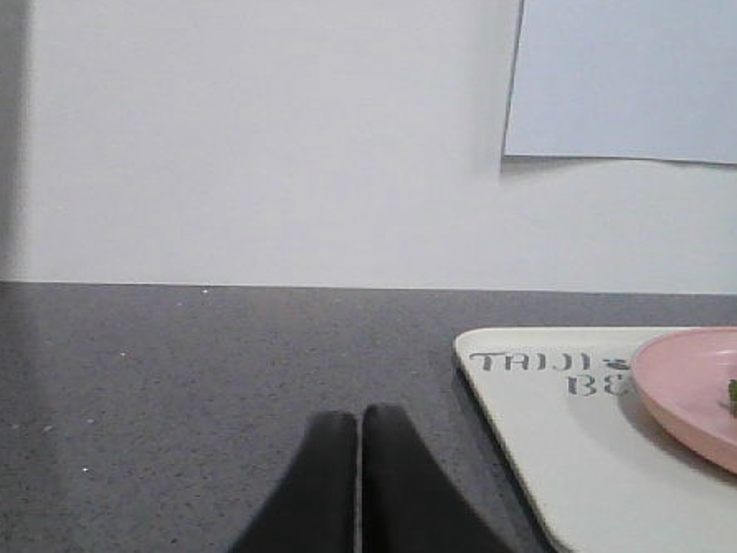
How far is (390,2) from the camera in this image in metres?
0.636

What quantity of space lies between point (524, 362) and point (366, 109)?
24.9 cm

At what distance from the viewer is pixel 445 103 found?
0.661 meters

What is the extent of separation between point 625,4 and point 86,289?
48.4cm

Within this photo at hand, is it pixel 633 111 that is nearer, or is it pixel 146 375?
pixel 146 375

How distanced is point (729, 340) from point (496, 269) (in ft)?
0.714

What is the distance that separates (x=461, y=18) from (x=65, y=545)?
0.482 m

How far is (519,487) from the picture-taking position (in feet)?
1.286

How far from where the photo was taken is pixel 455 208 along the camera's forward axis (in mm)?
687

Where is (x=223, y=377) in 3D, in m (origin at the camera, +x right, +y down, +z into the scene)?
(-0.089, 0.062, 0.504)

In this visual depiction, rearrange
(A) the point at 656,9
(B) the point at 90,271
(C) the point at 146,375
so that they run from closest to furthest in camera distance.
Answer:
(C) the point at 146,375, (A) the point at 656,9, (B) the point at 90,271

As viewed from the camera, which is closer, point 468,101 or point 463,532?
point 463,532

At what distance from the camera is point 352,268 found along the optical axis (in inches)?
27.50

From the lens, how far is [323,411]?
0.459 metres

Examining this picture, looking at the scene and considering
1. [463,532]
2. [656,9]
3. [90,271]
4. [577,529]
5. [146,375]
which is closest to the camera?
[463,532]

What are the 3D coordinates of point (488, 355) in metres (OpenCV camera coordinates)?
(0.080, 0.053, 0.551)

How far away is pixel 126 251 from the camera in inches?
26.98

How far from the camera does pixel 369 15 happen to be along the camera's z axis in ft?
2.093

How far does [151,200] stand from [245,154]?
8.8 cm

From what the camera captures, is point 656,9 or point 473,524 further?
point 656,9

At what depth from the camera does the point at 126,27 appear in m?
0.631

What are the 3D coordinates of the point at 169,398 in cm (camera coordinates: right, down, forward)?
(-11.5, 7.0, 47.1)

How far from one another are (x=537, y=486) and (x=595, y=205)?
36.0 centimetres
